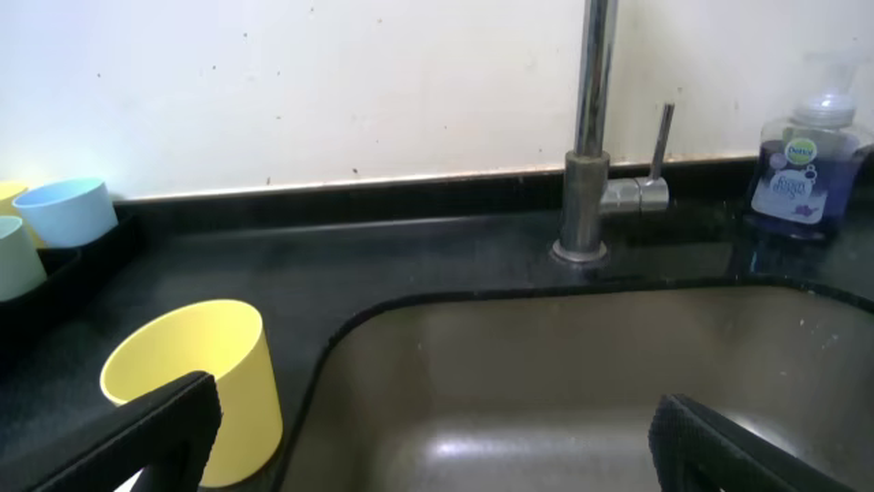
From the camera's view, is the claim 'the yellow cup near 249,410 is not left of the faucet near 589,137' mistaken? Return JSON. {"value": "yes"}
If a text caption were centered exactly between the faucet near 589,137 and the yellow cup near 249,410, on which side of the caption would the yellow cup near 249,410 be: left or right? Return JSON. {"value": "left"}
Subtracting the camera distance of the yellow cup near 249,410 from that of the faucet near 589,137, is the result negative or positive? Return JSON. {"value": "positive"}
